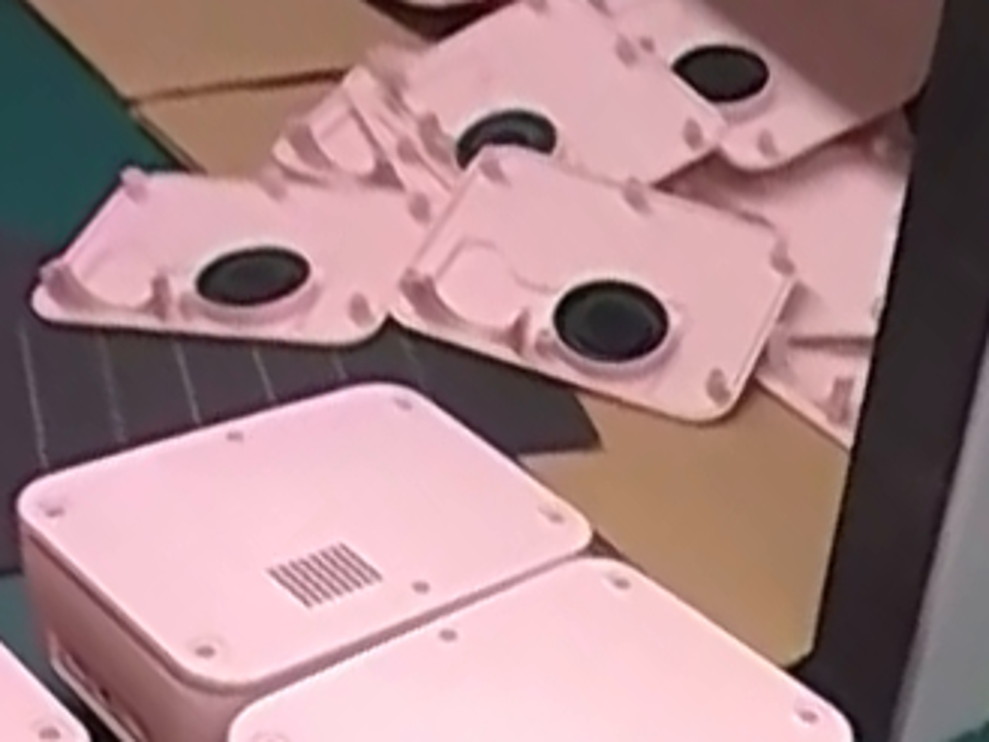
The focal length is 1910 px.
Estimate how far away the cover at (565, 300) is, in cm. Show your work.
Opposite edges: (430, 225), (767, 339)
Actual size ≈ 12.4 cm
Size in pixels = √((767 - 430)² + (339 - 225)²) = 356 px
Depth = focal length · actual size / size in pixels = 1910 · 12.4 / 356 = 66.5 cm
